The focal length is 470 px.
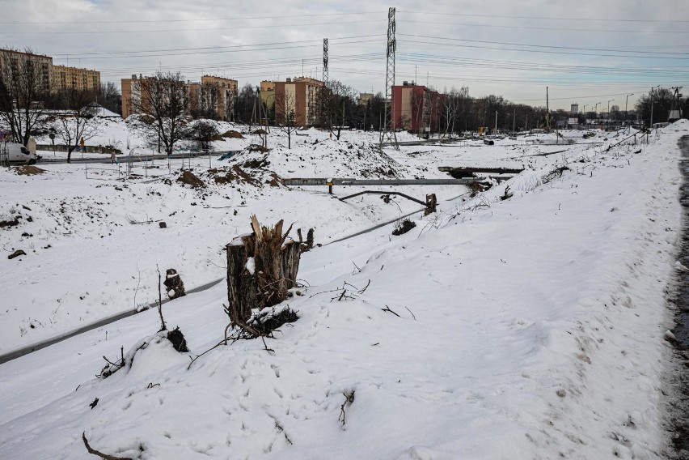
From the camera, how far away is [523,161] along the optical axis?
134ft

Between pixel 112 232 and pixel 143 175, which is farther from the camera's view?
pixel 143 175

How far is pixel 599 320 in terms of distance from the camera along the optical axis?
5.02 meters

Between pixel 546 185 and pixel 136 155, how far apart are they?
35.6 m

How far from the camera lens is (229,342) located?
5352 millimetres

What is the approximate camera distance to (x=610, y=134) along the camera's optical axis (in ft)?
237

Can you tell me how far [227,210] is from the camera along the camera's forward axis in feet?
72.2

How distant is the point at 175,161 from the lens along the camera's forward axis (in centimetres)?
3850

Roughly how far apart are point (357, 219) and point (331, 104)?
49.0m

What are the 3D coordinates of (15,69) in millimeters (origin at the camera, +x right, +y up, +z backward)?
(-26163, 12776, -37406)

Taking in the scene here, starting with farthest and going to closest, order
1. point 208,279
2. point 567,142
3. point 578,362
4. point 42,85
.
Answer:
point 567,142
point 42,85
point 208,279
point 578,362

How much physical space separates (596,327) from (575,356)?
0.81 m

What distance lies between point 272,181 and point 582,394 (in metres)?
25.0

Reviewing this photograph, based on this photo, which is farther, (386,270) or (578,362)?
(386,270)

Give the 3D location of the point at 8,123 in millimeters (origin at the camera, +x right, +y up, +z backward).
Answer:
(-26854, 8499, -37562)

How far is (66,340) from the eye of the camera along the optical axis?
1118cm

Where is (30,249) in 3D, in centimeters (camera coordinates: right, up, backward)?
(-1058, -67, -1583)

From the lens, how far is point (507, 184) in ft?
73.1

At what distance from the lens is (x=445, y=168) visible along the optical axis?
1484 inches

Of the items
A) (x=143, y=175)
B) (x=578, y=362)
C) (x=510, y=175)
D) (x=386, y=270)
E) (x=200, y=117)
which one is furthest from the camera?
(x=200, y=117)

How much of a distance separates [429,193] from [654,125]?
69.6 m

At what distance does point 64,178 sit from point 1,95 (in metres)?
16.1

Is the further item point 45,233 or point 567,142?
point 567,142
